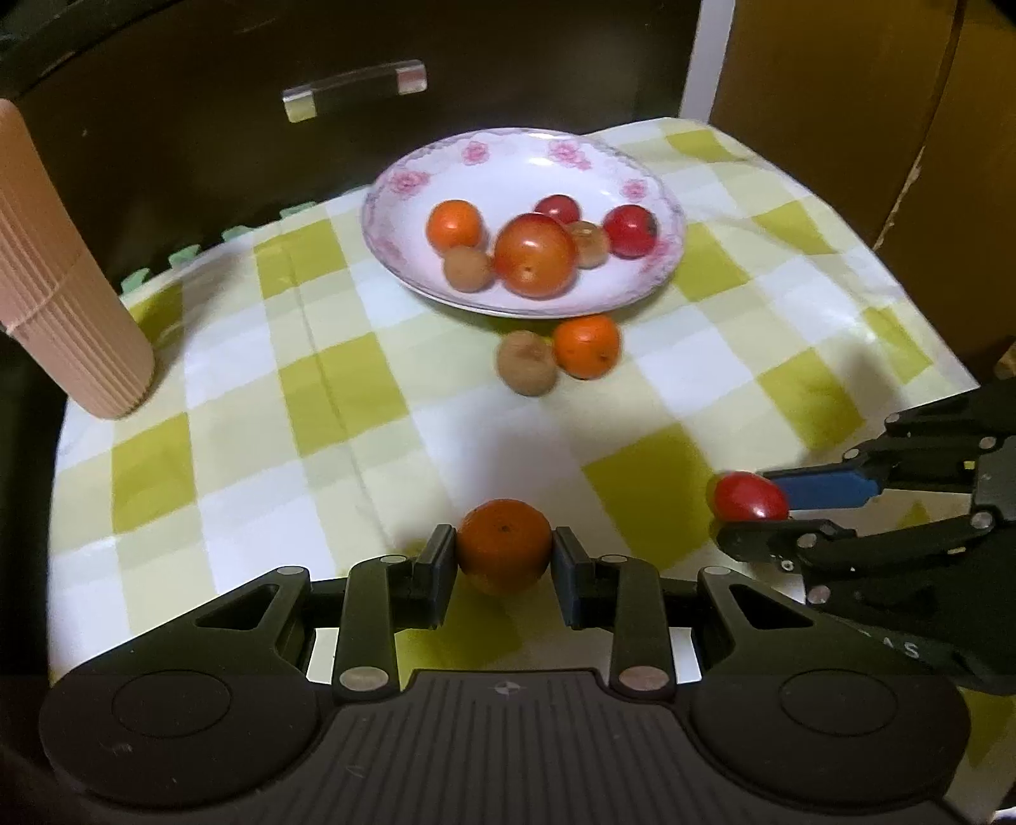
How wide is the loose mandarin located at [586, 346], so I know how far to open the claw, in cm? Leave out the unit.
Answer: 3.2
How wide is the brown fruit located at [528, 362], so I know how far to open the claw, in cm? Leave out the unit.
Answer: 2.7
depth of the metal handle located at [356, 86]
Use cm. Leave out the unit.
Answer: 22.9
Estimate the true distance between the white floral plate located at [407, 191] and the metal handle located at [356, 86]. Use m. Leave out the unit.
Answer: 0.081
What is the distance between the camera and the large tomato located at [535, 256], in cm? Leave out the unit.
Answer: 22.1
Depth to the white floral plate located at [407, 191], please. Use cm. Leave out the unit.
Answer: 27.1
